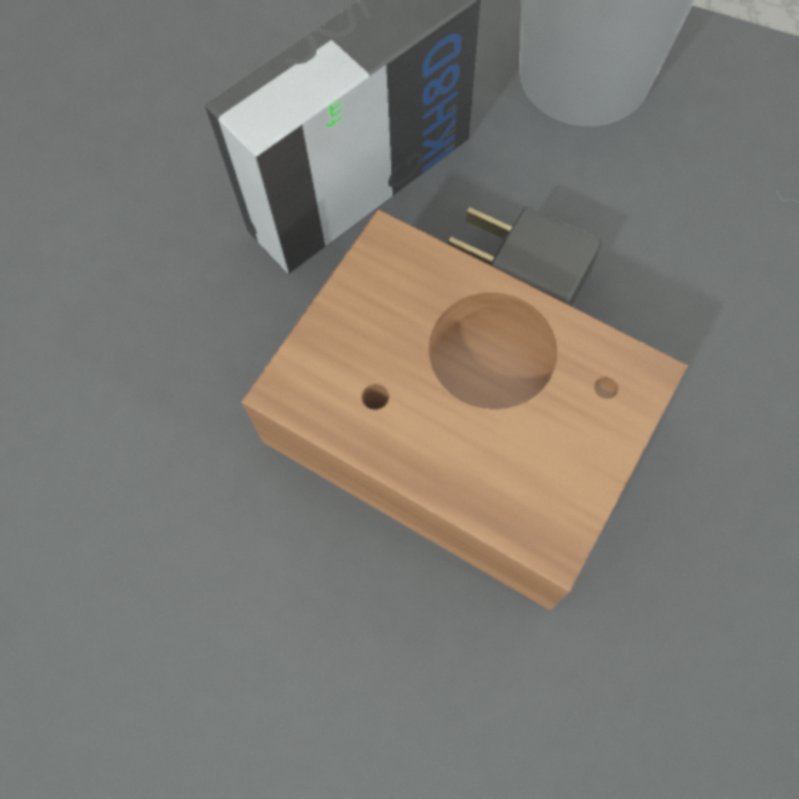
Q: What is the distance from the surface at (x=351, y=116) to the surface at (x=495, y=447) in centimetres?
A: about 10.3 cm
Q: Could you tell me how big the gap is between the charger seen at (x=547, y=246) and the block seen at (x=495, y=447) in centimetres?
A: about 0.7 cm
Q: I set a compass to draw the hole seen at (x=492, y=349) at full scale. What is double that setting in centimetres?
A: about 3.6 cm
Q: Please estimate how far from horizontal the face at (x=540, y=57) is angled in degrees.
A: about 85 degrees
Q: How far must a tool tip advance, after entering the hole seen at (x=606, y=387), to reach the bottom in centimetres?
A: about 0.3 cm
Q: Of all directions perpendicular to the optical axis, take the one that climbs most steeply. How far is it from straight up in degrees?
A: about 69 degrees
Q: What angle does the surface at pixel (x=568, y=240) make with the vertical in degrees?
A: about 90 degrees
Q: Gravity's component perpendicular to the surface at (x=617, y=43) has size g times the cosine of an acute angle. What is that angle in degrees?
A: about 85 degrees
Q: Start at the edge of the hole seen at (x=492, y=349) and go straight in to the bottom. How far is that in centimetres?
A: about 1.5 cm
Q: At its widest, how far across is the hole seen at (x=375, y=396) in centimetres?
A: about 0.8 cm
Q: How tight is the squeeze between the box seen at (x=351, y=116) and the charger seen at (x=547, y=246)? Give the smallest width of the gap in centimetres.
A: about 2.7 cm
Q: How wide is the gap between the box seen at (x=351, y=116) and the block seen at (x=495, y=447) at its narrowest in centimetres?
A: about 1.9 cm
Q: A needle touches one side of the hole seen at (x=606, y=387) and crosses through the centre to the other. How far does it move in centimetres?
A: about 0.7 cm
